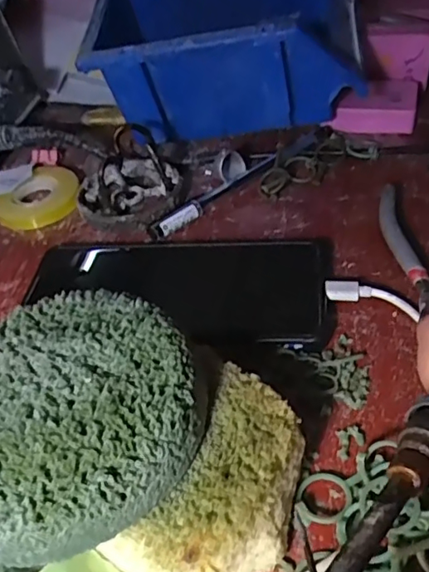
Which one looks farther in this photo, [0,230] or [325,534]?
[0,230]

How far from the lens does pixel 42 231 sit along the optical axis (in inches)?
14.75

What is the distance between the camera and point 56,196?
0.388 metres

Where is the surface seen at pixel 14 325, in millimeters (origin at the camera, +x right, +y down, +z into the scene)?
(-78, 16, 224)

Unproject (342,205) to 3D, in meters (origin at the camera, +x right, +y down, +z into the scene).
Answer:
(0.082, -0.051, 0.348)

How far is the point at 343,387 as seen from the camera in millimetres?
249

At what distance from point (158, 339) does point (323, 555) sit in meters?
0.103

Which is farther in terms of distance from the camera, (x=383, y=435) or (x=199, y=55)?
(x=199, y=55)

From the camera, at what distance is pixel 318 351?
26.5cm

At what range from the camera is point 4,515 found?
16.7 cm

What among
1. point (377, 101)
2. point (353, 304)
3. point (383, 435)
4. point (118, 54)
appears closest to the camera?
point (383, 435)

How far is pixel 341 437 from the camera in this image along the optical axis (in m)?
0.231

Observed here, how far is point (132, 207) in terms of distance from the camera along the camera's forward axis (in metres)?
0.372

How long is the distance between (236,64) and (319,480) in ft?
0.831

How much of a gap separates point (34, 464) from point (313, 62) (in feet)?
0.929

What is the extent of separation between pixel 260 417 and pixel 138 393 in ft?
0.155

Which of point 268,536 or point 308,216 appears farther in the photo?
point 308,216

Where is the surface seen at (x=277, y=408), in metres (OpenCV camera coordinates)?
(0.024, 0.047, 0.206)

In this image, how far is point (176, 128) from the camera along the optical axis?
1.330 ft

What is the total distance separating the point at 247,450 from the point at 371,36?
343 millimetres

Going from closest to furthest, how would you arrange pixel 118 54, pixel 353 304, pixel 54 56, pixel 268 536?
pixel 268 536 → pixel 353 304 → pixel 118 54 → pixel 54 56

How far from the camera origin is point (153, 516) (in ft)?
0.588

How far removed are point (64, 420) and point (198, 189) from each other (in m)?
0.228
